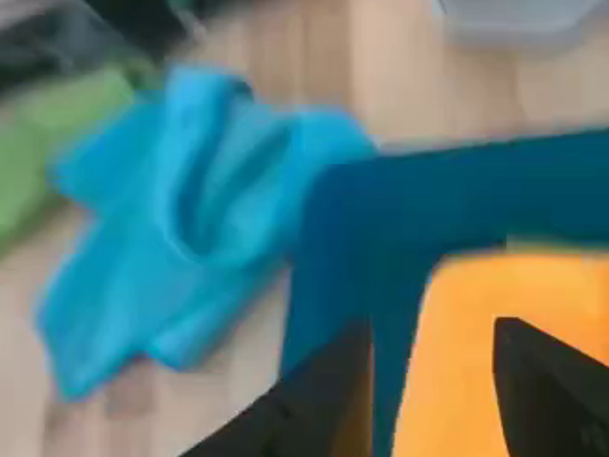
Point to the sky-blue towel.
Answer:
(179, 222)
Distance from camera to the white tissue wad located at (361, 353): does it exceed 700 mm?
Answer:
Not in frame
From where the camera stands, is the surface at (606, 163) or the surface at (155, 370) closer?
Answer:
surface at (606, 163)
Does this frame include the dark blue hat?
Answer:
No
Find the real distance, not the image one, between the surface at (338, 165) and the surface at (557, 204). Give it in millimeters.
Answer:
103
